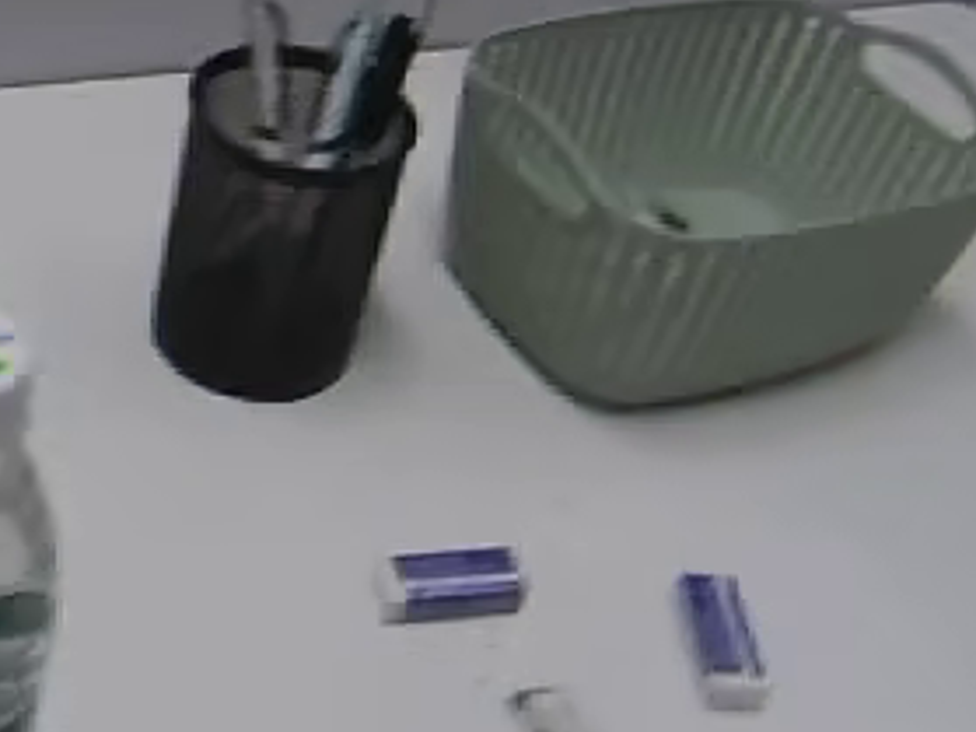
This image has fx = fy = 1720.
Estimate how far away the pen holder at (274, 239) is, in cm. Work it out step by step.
Physical size ≈ 7.3 cm
Opposite edges: (172, 203), (373, 263)
Size in the image = √((373 - 172)² + (263 - 203)²) = 210 px
Depth = focal length × physical size / size in the image = 1720 × 7.3 / 210 = 59.8 cm
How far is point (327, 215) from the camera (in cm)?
57.7
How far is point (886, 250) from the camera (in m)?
0.64
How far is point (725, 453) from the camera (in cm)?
65.2
